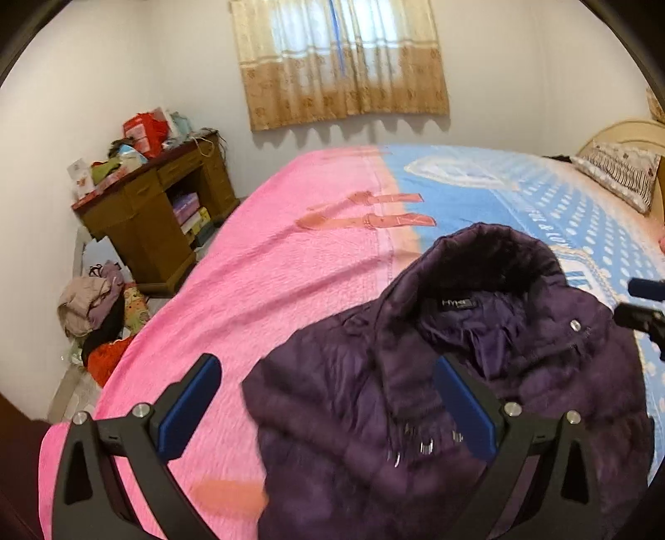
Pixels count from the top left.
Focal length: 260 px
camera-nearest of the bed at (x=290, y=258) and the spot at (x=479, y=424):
spot at (x=479, y=424)
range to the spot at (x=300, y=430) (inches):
6.6
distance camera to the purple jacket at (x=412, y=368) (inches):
6.9
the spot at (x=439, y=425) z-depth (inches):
6.3
